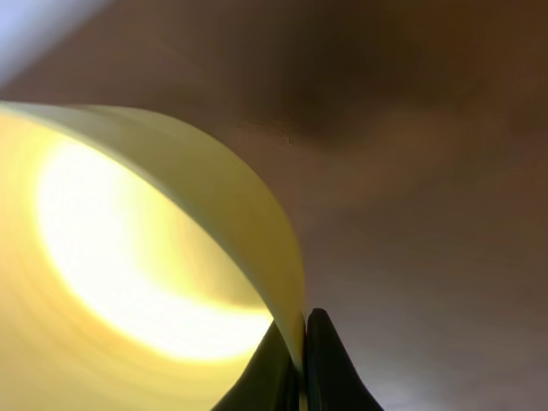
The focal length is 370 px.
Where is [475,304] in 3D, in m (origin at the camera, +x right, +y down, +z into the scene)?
(0.156, 0.077, 0.276)

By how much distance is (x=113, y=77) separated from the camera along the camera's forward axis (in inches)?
17.65

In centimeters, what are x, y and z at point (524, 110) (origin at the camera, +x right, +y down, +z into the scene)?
(19.7, -7.5, 27.6)

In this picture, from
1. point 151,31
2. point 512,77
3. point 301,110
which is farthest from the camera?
point 151,31

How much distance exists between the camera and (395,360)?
0.295 metres

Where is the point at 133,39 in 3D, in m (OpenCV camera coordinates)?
(-0.165, -0.195, 0.443)

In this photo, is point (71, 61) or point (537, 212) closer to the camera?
point (537, 212)

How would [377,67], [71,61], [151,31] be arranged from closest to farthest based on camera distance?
[377,67] < [151,31] < [71,61]

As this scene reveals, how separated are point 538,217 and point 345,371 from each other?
0.897 feet

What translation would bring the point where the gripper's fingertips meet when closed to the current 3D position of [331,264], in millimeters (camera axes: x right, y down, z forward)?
(45, 17, 229)

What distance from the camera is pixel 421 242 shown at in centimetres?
29.6

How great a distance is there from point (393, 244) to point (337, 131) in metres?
0.113

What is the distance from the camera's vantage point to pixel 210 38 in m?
0.400

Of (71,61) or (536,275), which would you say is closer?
(536,275)

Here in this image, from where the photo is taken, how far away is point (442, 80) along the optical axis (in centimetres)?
30.3

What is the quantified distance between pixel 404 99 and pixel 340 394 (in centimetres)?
30.1

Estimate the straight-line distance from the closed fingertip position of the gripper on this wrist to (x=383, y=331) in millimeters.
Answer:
233

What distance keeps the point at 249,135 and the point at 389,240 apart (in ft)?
0.554

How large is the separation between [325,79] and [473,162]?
15.0 centimetres

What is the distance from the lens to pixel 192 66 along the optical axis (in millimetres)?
406

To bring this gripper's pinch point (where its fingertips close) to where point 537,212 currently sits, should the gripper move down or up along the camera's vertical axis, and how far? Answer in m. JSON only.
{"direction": "up", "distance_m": 0.029}

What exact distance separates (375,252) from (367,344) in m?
0.076

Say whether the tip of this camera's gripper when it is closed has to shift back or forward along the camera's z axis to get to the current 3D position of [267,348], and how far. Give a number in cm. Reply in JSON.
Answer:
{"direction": "back", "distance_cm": 2.0}

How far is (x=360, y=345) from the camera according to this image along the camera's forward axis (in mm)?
307

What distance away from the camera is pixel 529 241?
0.266 metres

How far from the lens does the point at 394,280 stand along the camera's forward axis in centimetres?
30.2

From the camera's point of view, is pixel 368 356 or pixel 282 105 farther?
pixel 282 105
